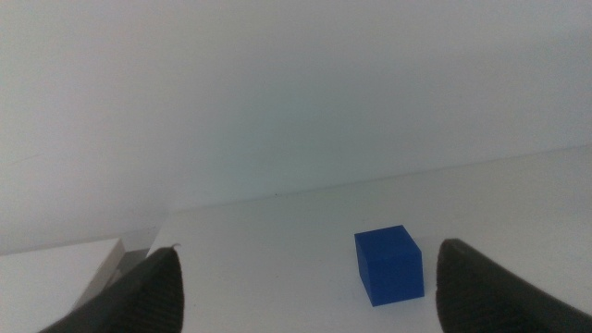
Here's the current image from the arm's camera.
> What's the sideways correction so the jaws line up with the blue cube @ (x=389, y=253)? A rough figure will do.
Right by 0.08 metres.
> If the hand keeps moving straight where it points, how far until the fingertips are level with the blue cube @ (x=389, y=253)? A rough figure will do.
Approximately 0.22 metres.
